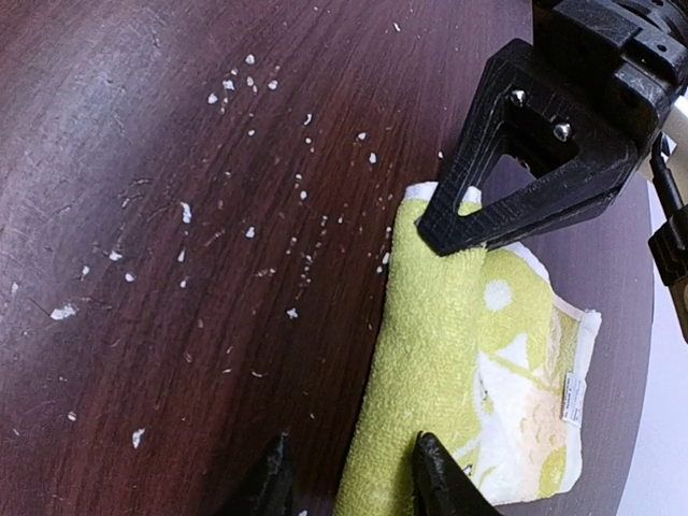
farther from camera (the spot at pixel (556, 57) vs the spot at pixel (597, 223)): The spot at pixel (597, 223).
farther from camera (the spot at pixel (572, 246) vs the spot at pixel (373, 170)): The spot at pixel (572, 246).
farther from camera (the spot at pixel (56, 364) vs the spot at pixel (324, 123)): The spot at pixel (324, 123).
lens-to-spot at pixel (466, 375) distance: 124 mm.
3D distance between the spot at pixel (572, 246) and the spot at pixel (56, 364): 300 mm.
